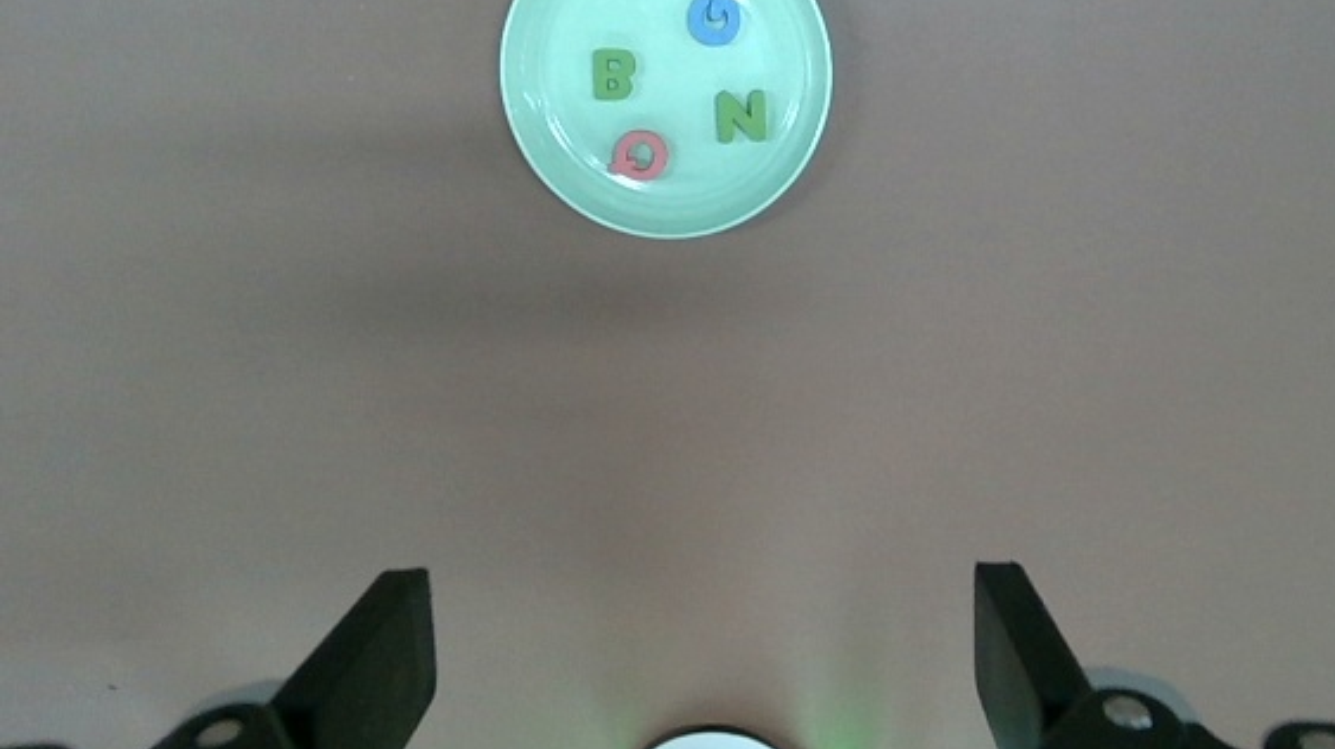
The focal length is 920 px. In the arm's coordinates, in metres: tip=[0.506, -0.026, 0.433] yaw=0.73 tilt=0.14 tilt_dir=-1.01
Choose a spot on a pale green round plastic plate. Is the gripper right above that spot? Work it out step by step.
Pale green round plastic plate: pixel (667, 24)
Where the gripper would land: (755, 169)
Error right in the image ≈ -0.053 m
Error up in the image ≈ 0.089 m
Image right, in the arm's axes = (cos(yaw), sin(yaw)) = (cos(0.73), sin(0.73)) = (0.745, 0.667)
Image up, in the arm's axes = (-sin(yaw), cos(yaw)) = (-0.667, 0.745)
Move = error right × image right + error up × image up = -0.053 × (0.745, 0.667) + 0.089 × (-0.667, 0.745) = (-0.099, 0.031) m
New position = tip + move = (0.506, -0.026) + (-0.099, 0.031) = (0.407, 0.005) m
Distance to move = √((-0.099)² + 0.031²) = 0.104 m
Lined up (within 0.02 m)? 0.104 ≥ 0.02, so no
